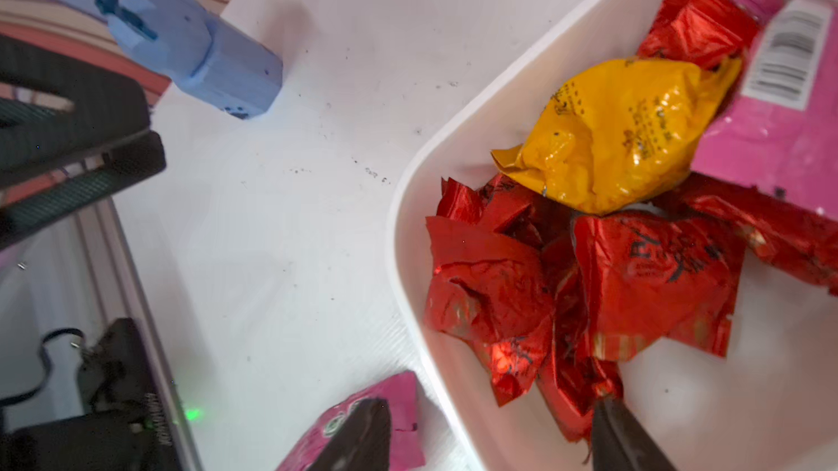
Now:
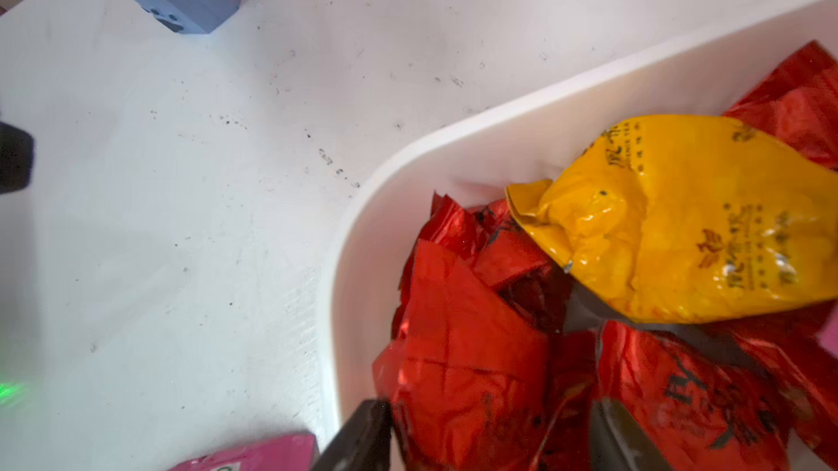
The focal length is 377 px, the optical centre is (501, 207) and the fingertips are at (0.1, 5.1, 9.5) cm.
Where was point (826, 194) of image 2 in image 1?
[675, 76]
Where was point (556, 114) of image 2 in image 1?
[518, 89]
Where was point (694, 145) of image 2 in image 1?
[607, 81]
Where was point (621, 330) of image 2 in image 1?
[590, 223]
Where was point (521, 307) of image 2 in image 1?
[521, 241]
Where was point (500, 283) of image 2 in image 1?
[499, 228]
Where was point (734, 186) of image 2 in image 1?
[631, 95]
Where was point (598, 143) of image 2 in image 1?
[549, 104]
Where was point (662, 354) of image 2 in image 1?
[622, 229]
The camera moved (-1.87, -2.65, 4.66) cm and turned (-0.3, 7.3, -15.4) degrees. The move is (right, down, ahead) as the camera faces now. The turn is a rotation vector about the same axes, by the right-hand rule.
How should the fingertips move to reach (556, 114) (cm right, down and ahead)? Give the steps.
Match in image 1: (518, 89)
Lens distortion: small
With the camera's turn undone = (518, 89) rotated by (0.3, -7.3, 15.4) degrees = (501, 90)
Parallax in x = 501 − 556 = -55 px
Pixels from centre = 501 − 501 = 0 px
Depth = (focal length × move right − pixels from centre × move ahead) / parallax = (377 × (-1.87) − 0 × 4.66) / (-55) = (-704.99 − 0) / (-55) = -704.99 / (-55) = 12.8 cm
Right of the camera ≈ 1.9 cm
Down from the camera ≈ -2.9 cm
Offset = (right, down, depth) − fingertips = (1.9, -2.9, 12.8) − (0.1, 5.1, 9.5) = (1.8, -8.0, 3.3) cm
Is that point where the fingertips would close? no
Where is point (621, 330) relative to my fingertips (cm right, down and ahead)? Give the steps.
Match in image 1: (590, 223)
Lens distortion: small
With the camera's turn undone = (590, 223) rotated by (0.3, -7.3, 15.4) degrees = (534, 237)
Parallax in y = 237 − 330 = -93 px
Pixels from centre = 237 − 207 = 30 px
Depth = (focal length × move down − pixels from centre × move ahead) / parallax = (377 × (-2.65) − 30 × 4.66) / (-93) = (-999.05 − 139.8) / (-93) = -1138.85 / (-93) = 12.2 cm
Right of the camera ≈ 3.9 cm
Down from the camera ≈ 3.8 cm
Offset = (right, down, depth) − fingertips = (3.9, 3.8, 12.2) − (0.1, 5.1, 9.5) = (3.8, -1.3, 2.7) cm
Is that point where the fingertips would close? no
